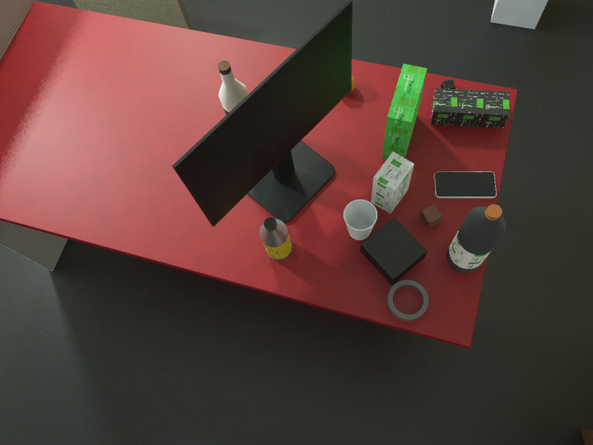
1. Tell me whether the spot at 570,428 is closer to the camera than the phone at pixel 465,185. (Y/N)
N
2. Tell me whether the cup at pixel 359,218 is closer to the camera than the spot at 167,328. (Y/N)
Y
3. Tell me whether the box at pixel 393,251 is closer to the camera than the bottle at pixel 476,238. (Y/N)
N
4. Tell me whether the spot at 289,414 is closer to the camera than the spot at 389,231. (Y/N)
N
